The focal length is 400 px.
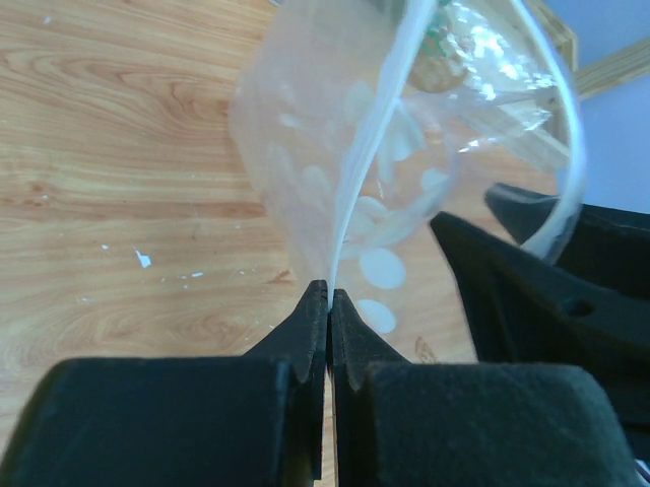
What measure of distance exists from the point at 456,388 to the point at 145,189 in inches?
12.83

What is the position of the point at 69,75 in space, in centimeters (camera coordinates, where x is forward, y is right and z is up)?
(29.5, -19.7, 12.9)

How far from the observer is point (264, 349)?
8.7cm

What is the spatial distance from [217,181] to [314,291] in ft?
0.783

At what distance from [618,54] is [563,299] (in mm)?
604

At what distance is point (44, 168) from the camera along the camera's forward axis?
27.9 centimetres

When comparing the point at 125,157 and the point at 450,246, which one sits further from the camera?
the point at 125,157

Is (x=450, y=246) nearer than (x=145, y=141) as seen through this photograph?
Yes

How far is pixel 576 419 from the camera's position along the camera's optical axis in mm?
32

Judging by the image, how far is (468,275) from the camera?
0.168 metres

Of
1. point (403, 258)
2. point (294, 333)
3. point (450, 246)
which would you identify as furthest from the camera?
point (403, 258)

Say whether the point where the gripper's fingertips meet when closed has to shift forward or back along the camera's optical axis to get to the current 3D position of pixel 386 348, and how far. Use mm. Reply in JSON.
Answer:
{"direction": "back", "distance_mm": 59}

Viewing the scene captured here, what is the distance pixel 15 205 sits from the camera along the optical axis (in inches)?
10.51

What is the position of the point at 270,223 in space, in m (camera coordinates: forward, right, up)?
(0.365, -0.056, 0.021)

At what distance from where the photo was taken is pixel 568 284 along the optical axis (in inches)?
4.99

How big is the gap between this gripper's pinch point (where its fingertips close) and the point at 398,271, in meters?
0.298

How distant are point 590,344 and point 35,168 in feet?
1.106

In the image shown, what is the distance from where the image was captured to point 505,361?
0.156 meters

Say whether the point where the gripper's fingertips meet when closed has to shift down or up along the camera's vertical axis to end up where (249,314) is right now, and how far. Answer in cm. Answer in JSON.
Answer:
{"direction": "down", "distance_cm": 3.9}

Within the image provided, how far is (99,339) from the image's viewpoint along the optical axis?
0.282 metres

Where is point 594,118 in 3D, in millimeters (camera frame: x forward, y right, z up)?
(647, 435, 213)

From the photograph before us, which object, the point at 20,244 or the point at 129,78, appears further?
the point at 129,78

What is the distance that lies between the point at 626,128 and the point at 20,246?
77.6 cm

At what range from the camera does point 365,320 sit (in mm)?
406

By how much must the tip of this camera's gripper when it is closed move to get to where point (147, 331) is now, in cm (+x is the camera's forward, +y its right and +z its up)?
(15.0, -13.8, -4.5)

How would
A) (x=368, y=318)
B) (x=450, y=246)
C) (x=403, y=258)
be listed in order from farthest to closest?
(x=403, y=258) → (x=368, y=318) → (x=450, y=246)

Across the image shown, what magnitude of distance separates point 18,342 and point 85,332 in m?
0.038
